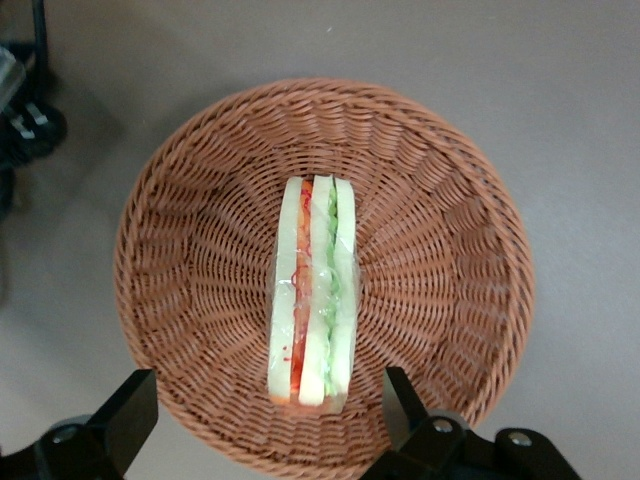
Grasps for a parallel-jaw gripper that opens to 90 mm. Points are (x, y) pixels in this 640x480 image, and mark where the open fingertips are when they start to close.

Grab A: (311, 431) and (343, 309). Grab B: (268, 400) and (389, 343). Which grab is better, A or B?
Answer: B

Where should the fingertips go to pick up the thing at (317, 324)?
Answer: [[252, 338], [375, 343]]

